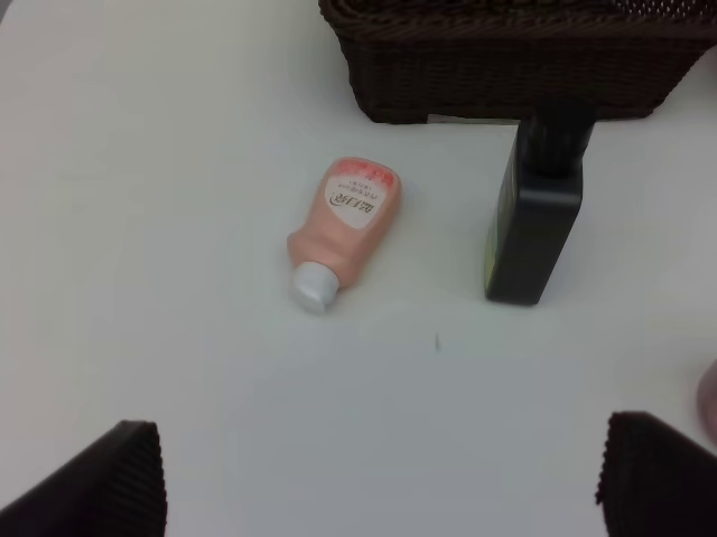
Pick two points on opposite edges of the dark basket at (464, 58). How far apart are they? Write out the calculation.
Actual size ≈ 24.4 cm
Edges: (347, 61), (695, 61)
Size in pixels = 695 - 347 = 348 px
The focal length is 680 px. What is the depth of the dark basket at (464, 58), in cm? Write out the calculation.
Depth = focal length · actual size / size in pixels = 680 · 24.4 / 348 = 47.7 cm
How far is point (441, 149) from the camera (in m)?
0.514
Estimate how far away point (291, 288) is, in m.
0.436
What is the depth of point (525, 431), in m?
0.387
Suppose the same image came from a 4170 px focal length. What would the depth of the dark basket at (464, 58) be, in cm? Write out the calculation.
Depth = focal length · actual size / size in pixels = 4170 · 24.4 / 348 = 292.4 cm
